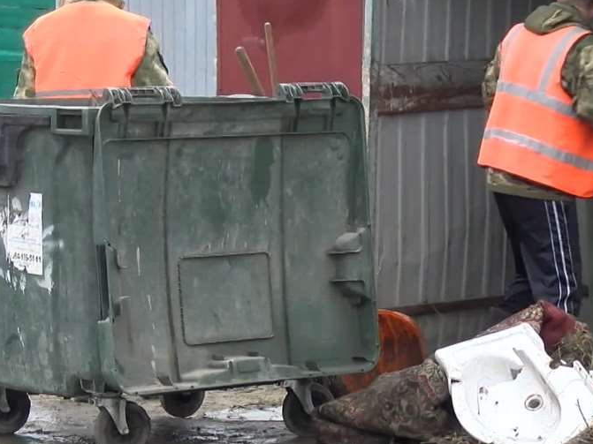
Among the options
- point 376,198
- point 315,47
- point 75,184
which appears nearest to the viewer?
point 75,184

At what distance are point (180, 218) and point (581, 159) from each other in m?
1.68

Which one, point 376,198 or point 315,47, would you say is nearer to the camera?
point 376,198

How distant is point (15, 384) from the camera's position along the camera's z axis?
243 inches

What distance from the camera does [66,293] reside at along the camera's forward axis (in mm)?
5926

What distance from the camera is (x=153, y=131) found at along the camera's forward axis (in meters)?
5.88

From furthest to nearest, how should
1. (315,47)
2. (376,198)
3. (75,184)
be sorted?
(315,47) > (376,198) > (75,184)

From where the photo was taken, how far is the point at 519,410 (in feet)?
19.5

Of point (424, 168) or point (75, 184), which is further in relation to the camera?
point (424, 168)

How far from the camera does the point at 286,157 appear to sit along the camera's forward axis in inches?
241

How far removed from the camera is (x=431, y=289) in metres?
7.56

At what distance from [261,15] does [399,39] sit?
215cm

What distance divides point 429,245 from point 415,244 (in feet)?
0.30

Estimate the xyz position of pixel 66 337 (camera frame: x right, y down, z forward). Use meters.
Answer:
(-0.76, 0.39, 5.95)

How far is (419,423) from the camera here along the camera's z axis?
6019 millimetres

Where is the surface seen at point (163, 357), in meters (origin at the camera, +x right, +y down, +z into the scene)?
(-0.44, 0.45, 5.92)

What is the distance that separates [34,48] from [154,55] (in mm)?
476

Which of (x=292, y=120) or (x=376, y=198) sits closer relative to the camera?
(x=292, y=120)

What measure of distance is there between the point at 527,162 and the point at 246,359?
147cm

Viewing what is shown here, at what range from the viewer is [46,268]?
19.7 feet

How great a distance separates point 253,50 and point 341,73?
1.57 ft

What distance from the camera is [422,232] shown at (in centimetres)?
750

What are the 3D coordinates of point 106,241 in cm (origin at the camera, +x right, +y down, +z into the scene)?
(-62, 6, 579)
